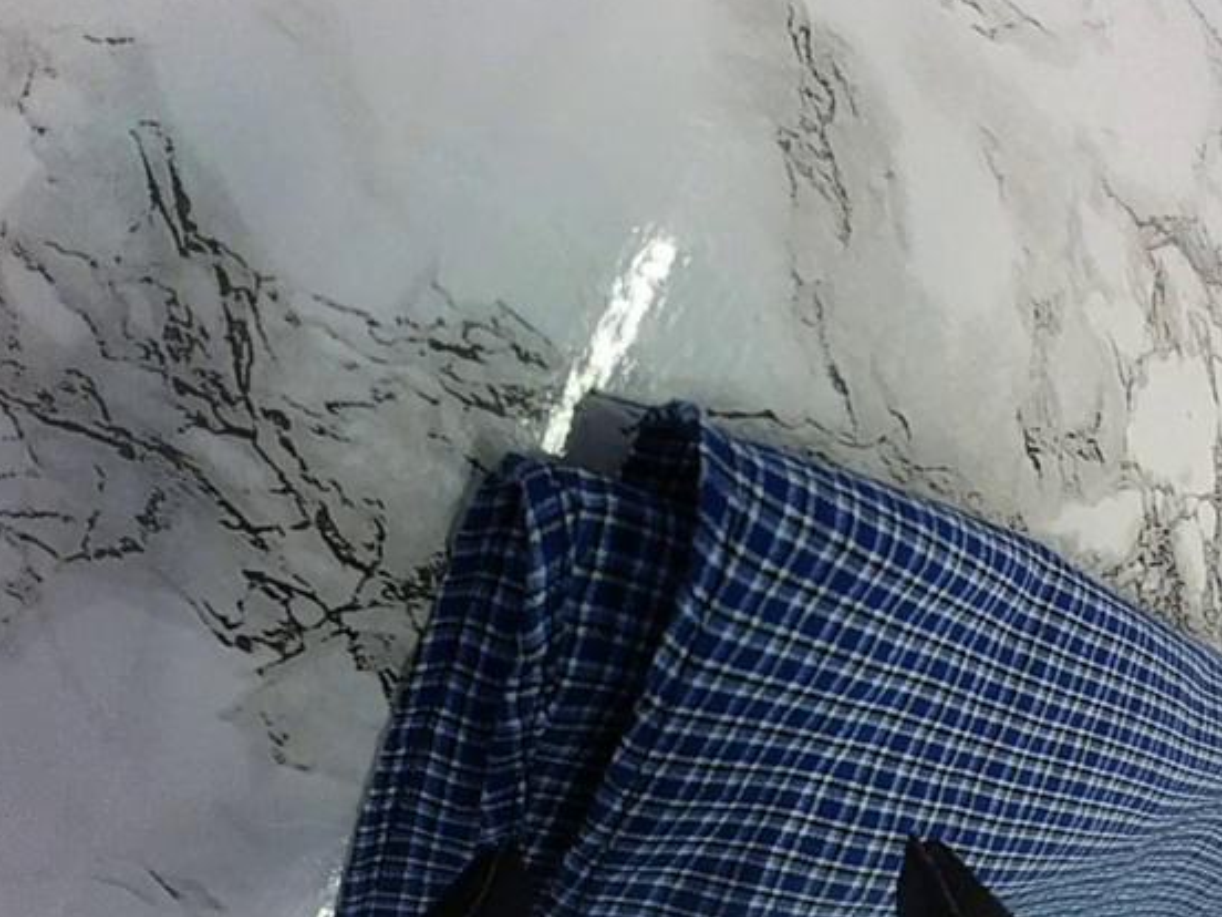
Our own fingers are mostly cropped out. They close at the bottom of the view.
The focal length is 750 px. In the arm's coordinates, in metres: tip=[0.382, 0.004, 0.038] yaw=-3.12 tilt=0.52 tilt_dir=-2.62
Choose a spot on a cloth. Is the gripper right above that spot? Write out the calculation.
Cloth: at (729, 667)
Spot straight below the gripper: (680, 841)
Error right in the image ≈ 0.006 m
Error up in the image ≈ 0.029 m
Image right, in the arm's axes = (cos(yaw), sin(yaw)) = (cos(-3.12), sin(-3.12)) = (-1.000, -0.022)
Image up, in the arm's axes = (-sin(yaw), cos(yaw)) = (0.022, -1.000)
Move = error right × image right + error up × image up = 0.006 × (-1.000, -0.022) + 0.029 × (0.022, -1.000) = (-0.005, -0.029) m
New position = tip + move = (0.382, 0.004) + (-0.005, -0.029) = (0.377, -0.025) m
Distance to move = √((-0.005)² + (-0.029)²) = 0.029 m
Lined up (within 0.02 m)? 0.029 ≥ 0.02, so no
